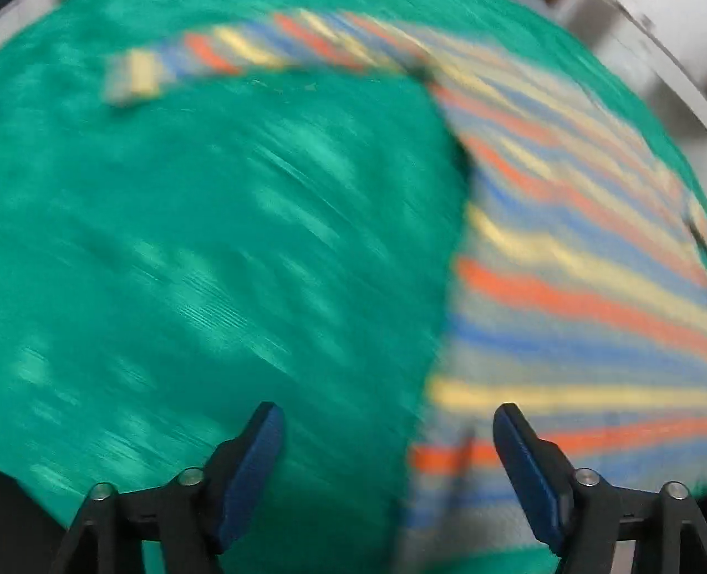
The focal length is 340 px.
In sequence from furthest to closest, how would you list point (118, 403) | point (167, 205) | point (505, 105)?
point (505, 105), point (167, 205), point (118, 403)

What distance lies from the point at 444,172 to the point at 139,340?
0.171 metres

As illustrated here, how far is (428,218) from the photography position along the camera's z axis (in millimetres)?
161

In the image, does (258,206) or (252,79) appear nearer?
(258,206)

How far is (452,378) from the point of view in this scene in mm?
128

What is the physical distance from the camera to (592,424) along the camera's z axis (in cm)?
12.9

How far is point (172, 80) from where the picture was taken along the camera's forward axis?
17.7 centimetres

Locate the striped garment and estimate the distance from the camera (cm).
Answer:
(571, 292), 15.6 cm

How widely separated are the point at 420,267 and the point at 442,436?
72 millimetres

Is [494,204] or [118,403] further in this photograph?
[494,204]

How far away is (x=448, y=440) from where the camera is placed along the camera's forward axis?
0.386ft

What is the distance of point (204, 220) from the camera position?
0.447 ft

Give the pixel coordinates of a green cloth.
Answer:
[178, 237]

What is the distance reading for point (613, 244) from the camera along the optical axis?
0.184 m

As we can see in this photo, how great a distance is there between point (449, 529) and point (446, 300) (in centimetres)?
9.6

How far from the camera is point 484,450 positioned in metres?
0.118

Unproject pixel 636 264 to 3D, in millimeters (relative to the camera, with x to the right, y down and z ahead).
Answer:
(201, -21, 184)

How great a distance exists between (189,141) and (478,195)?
15.6 centimetres

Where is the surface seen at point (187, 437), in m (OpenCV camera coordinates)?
(-0.060, 0.051, 0.102)
